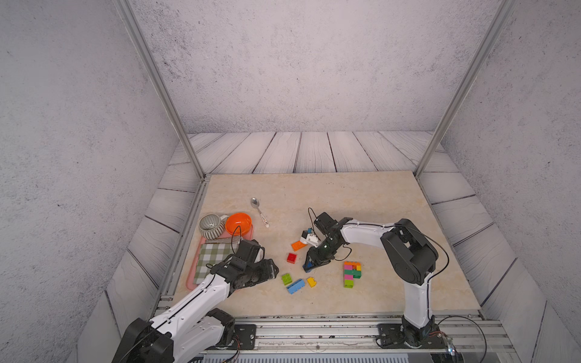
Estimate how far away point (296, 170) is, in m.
1.264
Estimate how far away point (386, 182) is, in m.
1.212
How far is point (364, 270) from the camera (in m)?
0.897
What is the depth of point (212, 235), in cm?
94.4
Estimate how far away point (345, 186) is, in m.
1.185
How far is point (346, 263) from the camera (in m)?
0.897
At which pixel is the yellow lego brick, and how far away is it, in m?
(311, 282), 0.858 m
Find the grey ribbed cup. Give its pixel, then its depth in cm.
(211, 226), 101.8 cm
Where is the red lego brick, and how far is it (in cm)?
(291, 257), 91.3 cm
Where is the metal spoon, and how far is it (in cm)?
(254, 201), 109.9 cm
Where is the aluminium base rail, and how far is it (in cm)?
(317, 330), 76.8 cm
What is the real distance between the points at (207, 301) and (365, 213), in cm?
78.0
